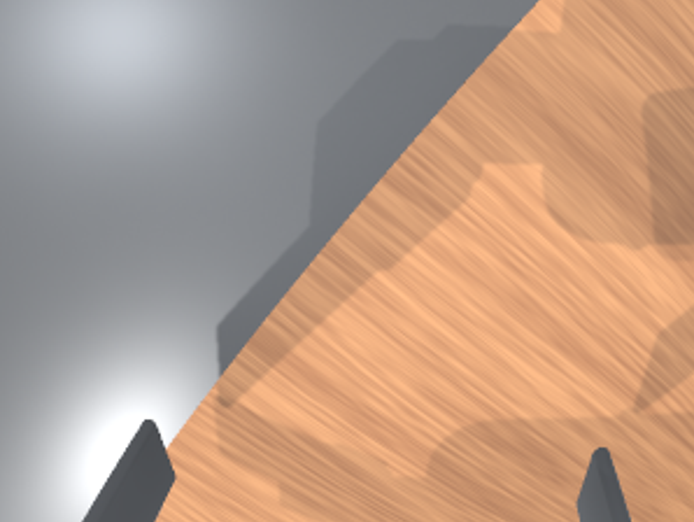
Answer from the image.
Q: Let me check the distance from the point at (82,213) to the point at (392,339). Report lengths in centimeters. Number only.
A: 6.3
Q: Can you estimate how far the point at (643,78) is from the point at (569,189) in centimeters? Number only.
A: 2.2
Q: How far is the point at (643,78) from me, looking through this camera in centimeters? Number only.
A: 7.0
